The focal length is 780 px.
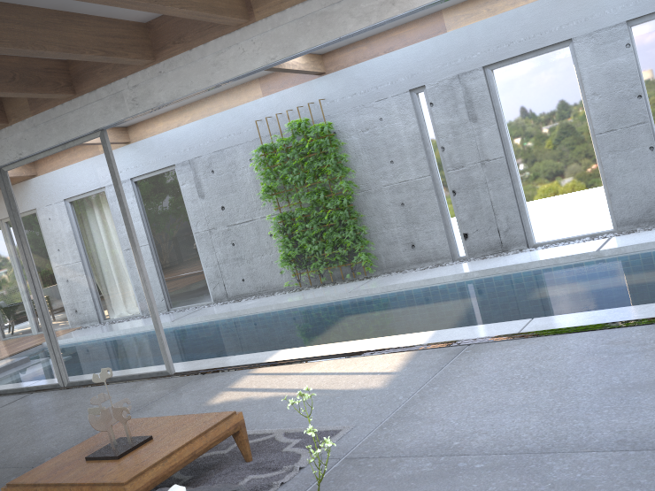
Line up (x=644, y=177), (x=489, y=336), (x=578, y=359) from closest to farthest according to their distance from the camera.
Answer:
(x=578, y=359)
(x=489, y=336)
(x=644, y=177)

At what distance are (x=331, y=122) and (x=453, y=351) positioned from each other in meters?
5.74

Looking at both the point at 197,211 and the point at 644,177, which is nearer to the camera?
the point at 644,177

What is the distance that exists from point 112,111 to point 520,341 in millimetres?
4609

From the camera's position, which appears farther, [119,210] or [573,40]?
[573,40]

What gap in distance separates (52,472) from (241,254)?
8.32 m

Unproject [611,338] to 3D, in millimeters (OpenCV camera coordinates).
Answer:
(2037, 667, 5667)

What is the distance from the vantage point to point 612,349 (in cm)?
540

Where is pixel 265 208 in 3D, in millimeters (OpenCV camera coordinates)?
(-983, -595, 12525)

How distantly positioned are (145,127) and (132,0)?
26.6 feet

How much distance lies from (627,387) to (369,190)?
7.15 meters

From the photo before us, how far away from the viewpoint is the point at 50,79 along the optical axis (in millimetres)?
7887

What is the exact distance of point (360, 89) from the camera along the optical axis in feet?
36.8

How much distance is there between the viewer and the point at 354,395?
596 centimetres

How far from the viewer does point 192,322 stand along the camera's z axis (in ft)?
41.1

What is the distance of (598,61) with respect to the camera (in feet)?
31.2

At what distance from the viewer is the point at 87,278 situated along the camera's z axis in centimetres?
889

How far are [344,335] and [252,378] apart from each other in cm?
144

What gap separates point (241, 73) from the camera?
23.1 ft

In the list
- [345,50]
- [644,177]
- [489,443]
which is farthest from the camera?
[345,50]

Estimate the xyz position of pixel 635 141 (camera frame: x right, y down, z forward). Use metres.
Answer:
(3.72, -1.26, 9.51)

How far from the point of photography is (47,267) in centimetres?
921

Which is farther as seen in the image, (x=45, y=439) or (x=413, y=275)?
(x=413, y=275)
